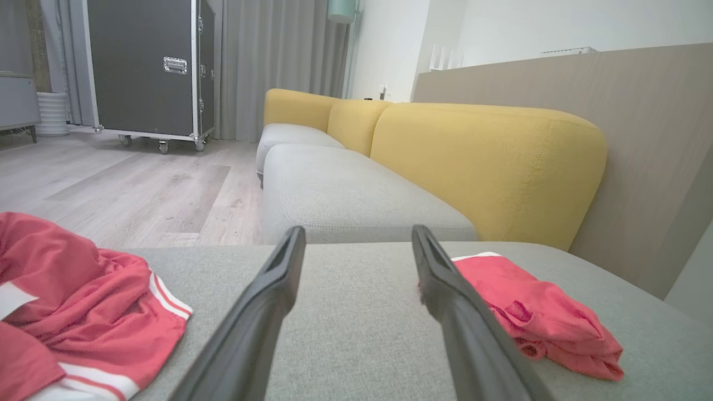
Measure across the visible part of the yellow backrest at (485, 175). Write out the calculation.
Physical size ≈ 42.2 cm
Endpoints: (479, 234), (494, 106)
Apparent size = √((494 - 479)² + (234 - 106)²) = 129 px
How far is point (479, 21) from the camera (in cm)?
165.9
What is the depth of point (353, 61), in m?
3.065
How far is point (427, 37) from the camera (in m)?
1.743
